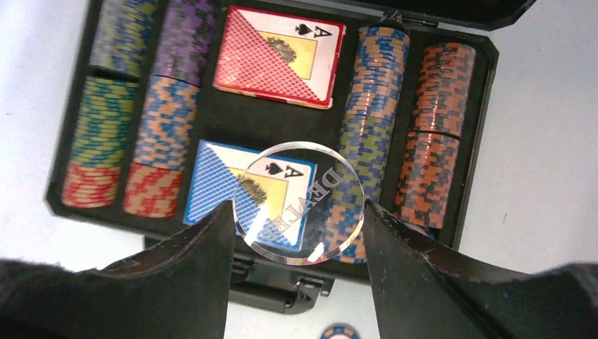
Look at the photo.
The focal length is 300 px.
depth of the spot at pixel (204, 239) ~3.7 inches
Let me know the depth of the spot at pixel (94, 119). ~9.0 inches
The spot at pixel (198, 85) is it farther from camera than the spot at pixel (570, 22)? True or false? false
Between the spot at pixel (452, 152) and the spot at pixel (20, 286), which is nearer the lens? the spot at pixel (20, 286)
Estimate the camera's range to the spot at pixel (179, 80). ~8.9 inches
